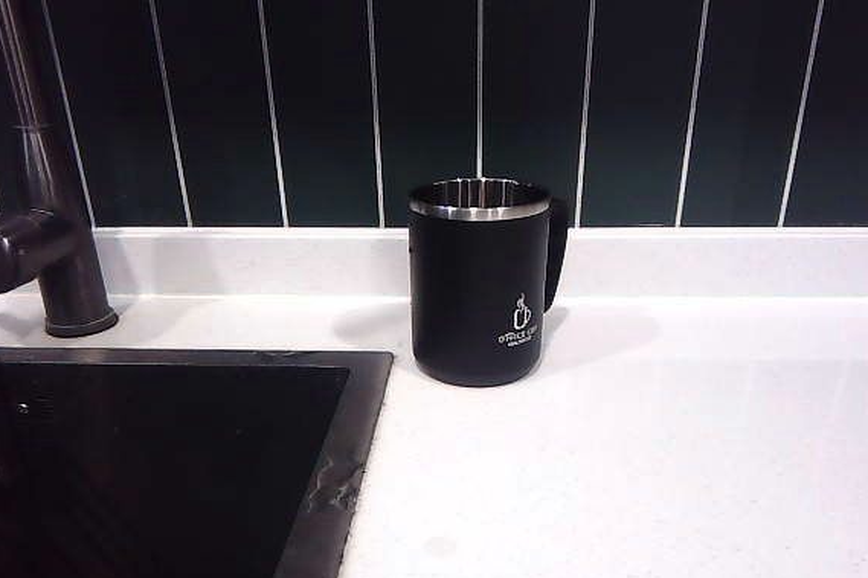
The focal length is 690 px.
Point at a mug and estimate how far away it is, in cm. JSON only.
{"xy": [487, 237], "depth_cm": 37.5}
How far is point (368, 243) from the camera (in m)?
0.55
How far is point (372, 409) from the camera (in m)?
0.39
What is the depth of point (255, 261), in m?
0.56
